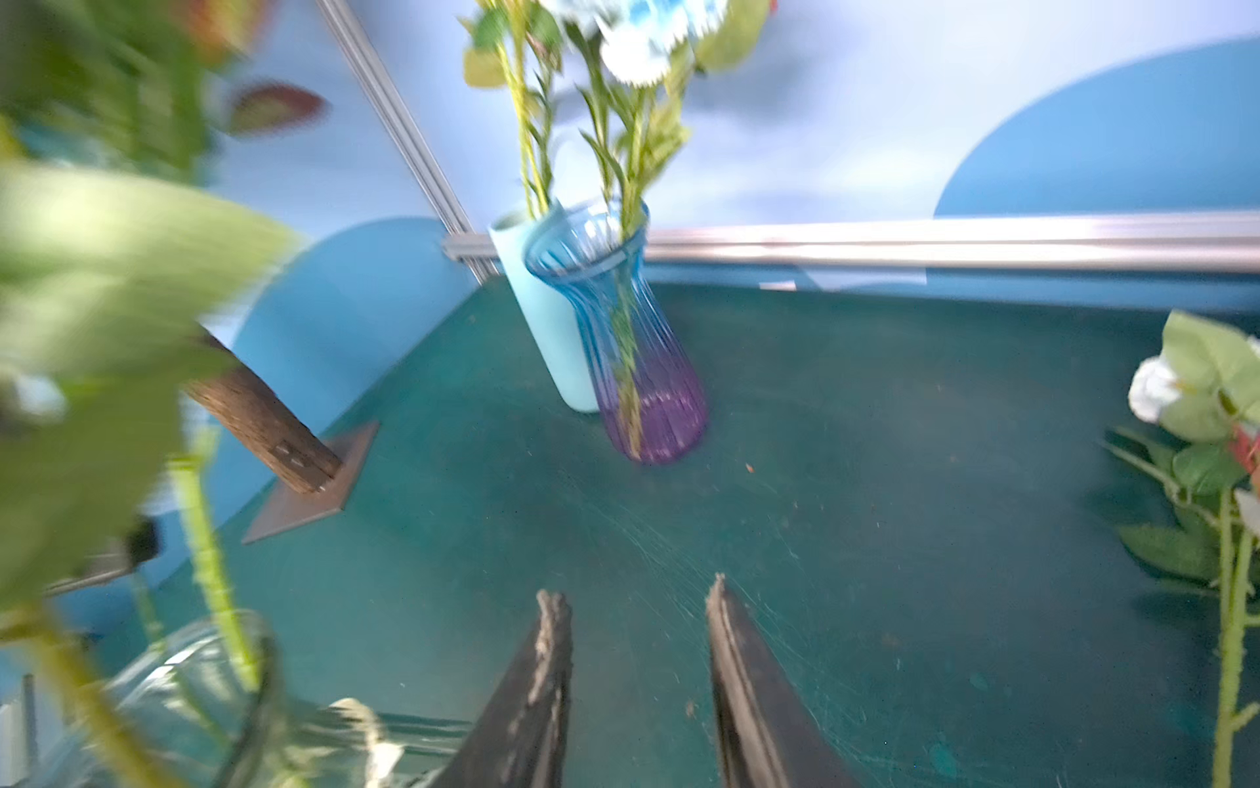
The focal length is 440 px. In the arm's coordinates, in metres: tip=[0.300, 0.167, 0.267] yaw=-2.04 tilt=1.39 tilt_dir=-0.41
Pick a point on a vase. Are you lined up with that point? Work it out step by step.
Vase: pixel (650, 392)
Spot straight below the gripper: below the picture
Offset right in the picture ≈ -0.029 m
Offset up in the picture ≈ 0.258 m
Picture right, in the arm's axes = (cos(yaw), sin(yaw)) = (cos(-2.04), sin(-2.04)) = (-0.452, -0.892)
Picture up, in the arm's axes = (-sin(yaw), cos(yaw)) = (0.892, -0.452)
Move = offset right × picture right + offset up × picture up = -0.029 × (-0.452, -0.892) + 0.258 × (0.892, -0.452) = (0.243, -0.091) m
Target = tip + move = (0.300, 0.167) + (0.243, -0.091) = (0.543, 0.076) m
Length of the move = √(0.243² + (-0.091)²) = 0.259 m
Lined up (within 0.02 m)? 0.259 ≥ 0.02, so no
